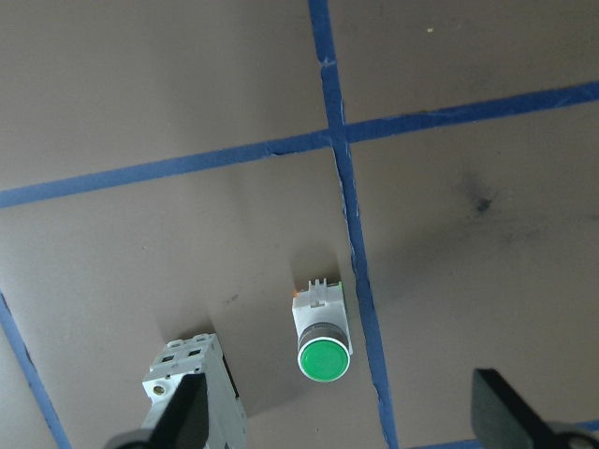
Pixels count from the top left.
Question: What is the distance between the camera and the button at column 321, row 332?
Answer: Looks like 225 mm.

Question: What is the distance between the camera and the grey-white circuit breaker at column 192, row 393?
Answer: Looks like 129 mm.

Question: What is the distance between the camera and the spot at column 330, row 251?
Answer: Looks like 270 mm.

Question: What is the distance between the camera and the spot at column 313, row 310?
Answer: Looks like 244 mm.

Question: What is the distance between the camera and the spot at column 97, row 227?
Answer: Looks like 268 mm.

